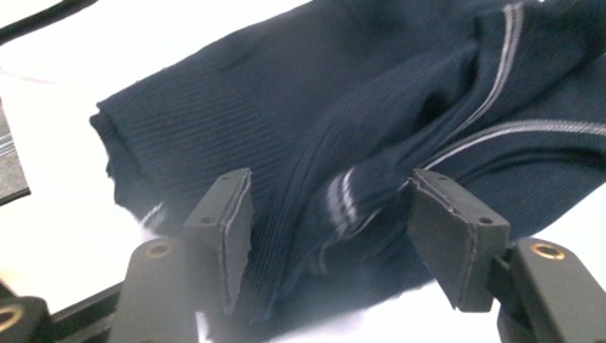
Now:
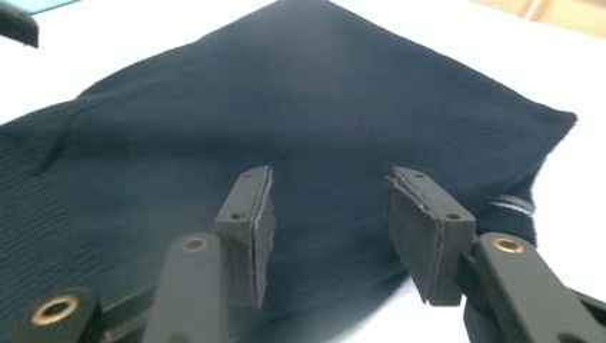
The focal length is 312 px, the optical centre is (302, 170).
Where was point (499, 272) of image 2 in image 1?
on the gripper
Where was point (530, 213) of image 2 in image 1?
out of view
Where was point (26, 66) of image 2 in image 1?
[178, 16]
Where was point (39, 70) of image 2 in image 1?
[190, 21]
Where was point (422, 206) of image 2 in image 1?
on the gripper
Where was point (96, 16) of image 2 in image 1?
out of view
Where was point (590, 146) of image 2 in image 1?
out of view
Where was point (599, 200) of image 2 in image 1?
out of view
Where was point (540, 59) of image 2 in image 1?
out of view
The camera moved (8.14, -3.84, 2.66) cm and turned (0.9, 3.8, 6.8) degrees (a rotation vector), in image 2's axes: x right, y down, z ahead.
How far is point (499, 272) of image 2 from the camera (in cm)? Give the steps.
Same point in image 1: it moves with the camera, so can't triangulate
Depth by eye ≈ 5.7 cm
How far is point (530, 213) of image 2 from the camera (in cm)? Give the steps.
Same point in image 1: out of view, so can't triangulate
Depth by eye ≈ 16.9 cm
